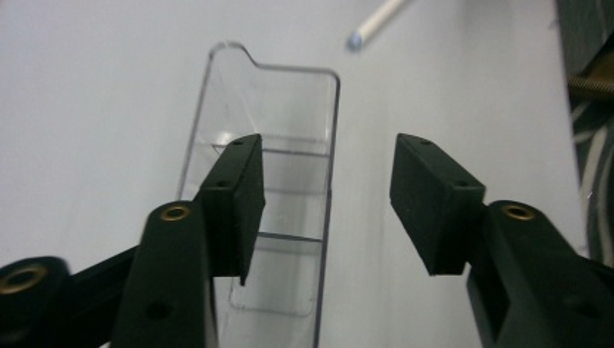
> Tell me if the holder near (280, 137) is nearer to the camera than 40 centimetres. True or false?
true
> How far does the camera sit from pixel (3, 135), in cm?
25.6 centimetres
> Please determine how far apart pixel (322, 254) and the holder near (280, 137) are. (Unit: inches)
3.7 inches
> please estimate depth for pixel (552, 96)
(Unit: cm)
24.6 centimetres
